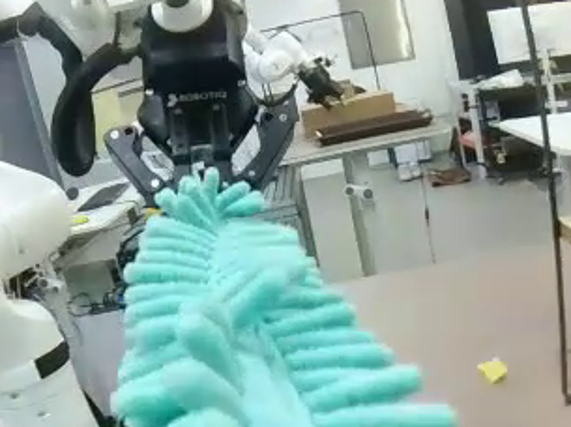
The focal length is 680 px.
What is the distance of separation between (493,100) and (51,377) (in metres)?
5.06

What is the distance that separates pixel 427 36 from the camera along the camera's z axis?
658.9 centimetres

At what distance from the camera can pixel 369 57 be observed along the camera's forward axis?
655.4cm

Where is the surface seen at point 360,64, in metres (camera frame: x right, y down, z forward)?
(0.739, -1.473, 6.529)

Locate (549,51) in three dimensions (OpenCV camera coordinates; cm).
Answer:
(217.1, -138.6, 521.2)

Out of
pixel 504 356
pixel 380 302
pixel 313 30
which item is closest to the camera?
pixel 504 356

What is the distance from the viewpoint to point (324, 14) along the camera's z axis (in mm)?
6461

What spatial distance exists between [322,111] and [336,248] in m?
1.26

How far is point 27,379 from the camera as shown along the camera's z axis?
2.322 ft

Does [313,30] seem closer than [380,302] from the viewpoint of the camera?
No

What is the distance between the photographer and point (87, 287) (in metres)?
2.42

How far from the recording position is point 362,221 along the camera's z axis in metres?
2.33

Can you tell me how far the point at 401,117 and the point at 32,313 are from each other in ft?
5.89

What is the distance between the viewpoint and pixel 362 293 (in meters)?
0.87

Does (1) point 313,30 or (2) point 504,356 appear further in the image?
(1) point 313,30

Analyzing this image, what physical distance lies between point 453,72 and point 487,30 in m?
0.59

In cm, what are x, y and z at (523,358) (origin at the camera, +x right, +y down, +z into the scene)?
(23.0, 13.3, 60.9)

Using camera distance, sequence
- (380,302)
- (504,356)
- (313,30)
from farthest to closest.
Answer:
(313,30) > (380,302) > (504,356)

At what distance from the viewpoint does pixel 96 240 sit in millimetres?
2327

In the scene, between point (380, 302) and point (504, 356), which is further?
point (380, 302)

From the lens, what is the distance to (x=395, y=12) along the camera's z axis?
255.42 inches

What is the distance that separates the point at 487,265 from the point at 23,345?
0.59 m

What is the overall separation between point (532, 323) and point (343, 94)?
6.445 ft
